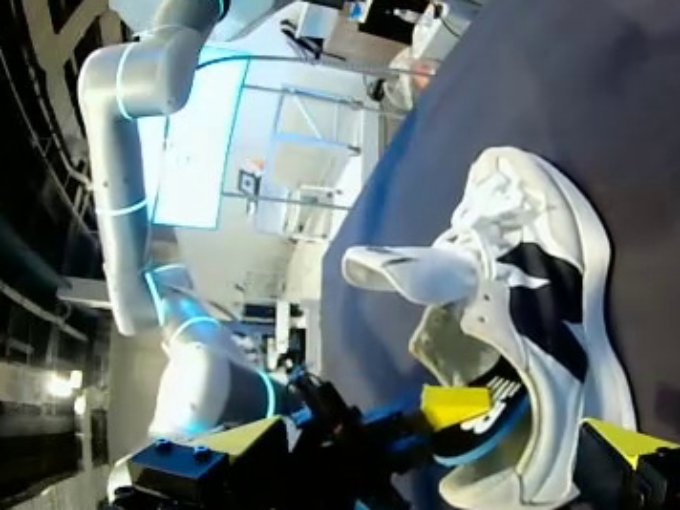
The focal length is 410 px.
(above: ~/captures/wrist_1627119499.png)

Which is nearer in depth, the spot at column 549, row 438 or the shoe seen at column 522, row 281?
the spot at column 549, row 438
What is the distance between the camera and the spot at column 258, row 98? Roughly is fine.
352 cm
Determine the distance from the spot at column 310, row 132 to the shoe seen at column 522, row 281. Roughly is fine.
374 cm
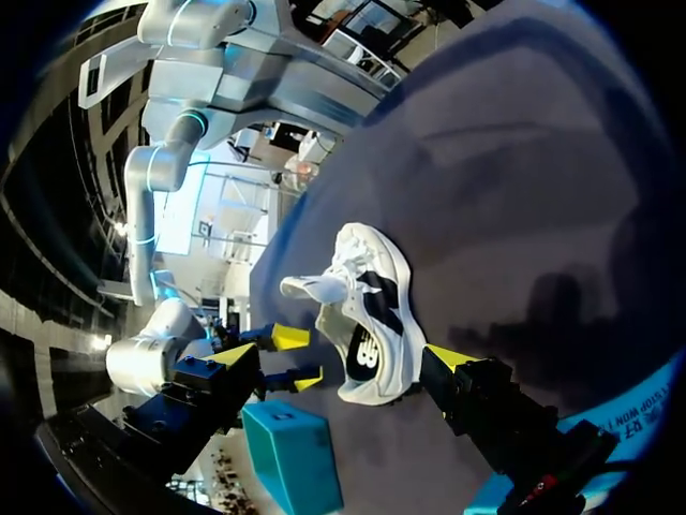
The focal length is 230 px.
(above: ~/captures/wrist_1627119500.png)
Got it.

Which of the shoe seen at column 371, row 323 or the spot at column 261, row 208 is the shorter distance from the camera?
the shoe seen at column 371, row 323
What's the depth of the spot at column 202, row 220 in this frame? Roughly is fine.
353 cm
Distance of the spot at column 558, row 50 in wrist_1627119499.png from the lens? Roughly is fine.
30 cm
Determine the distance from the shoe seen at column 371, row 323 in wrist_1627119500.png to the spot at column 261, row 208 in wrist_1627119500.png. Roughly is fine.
349 cm
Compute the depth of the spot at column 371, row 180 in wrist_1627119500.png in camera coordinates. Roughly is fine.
42 cm
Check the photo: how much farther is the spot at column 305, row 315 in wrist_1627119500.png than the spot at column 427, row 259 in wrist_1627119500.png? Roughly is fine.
27 cm
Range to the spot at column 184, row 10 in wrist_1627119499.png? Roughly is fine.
56 cm
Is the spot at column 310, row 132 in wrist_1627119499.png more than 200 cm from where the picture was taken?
yes
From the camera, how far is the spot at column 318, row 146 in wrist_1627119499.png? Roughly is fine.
376 cm
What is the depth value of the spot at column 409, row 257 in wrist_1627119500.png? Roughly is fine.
33 cm
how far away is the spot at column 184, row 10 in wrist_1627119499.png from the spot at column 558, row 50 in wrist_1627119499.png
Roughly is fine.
58 cm
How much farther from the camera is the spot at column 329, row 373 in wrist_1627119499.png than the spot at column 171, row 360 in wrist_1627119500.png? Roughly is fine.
80 cm
